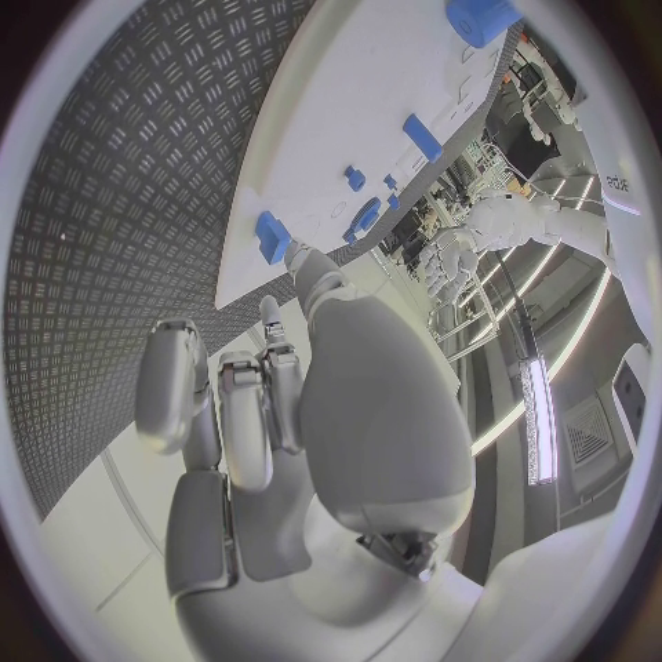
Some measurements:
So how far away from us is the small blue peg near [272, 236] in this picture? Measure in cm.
12.1 centimetres

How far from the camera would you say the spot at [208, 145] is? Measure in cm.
6.2 centimetres

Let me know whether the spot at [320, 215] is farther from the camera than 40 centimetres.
nope

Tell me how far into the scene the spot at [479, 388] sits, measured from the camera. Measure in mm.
2083 millimetres

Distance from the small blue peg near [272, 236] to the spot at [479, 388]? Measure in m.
3.068 metres

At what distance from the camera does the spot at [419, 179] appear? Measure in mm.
392 millimetres

